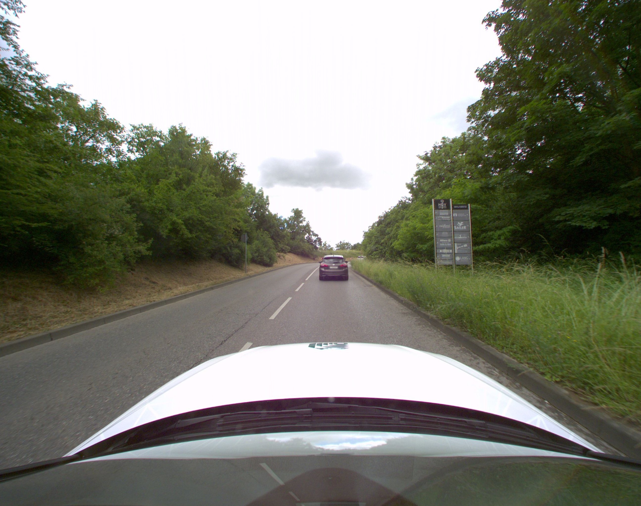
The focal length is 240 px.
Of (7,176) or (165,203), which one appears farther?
(165,203)

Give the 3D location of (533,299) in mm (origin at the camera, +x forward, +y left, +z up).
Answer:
(3886, -3378, -770)

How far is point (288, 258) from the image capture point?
40.7m

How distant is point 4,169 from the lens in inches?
196

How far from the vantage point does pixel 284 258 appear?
38737mm

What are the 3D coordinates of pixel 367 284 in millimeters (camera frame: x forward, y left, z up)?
(12166, -2160, -1638)

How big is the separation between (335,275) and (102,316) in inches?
391

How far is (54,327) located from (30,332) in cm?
30

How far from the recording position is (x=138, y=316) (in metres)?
6.03

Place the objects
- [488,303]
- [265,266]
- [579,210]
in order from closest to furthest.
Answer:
[488,303] < [579,210] < [265,266]

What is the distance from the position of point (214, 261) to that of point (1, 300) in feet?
39.4

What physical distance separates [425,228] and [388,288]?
12.9ft

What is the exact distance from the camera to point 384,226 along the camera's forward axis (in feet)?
76.3

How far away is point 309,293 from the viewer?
9.49m

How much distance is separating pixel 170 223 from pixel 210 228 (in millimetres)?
1821

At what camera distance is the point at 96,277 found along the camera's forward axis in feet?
24.3

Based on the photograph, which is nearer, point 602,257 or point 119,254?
point 119,254

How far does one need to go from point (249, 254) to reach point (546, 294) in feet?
59.9

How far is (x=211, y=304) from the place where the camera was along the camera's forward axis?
294 inches

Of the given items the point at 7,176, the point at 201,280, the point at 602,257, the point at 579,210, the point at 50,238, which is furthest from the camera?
the point at 201,280

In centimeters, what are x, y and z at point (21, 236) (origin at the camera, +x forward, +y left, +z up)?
(623, 788, 38)

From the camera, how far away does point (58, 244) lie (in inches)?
274

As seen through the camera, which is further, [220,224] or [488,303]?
[220,224]
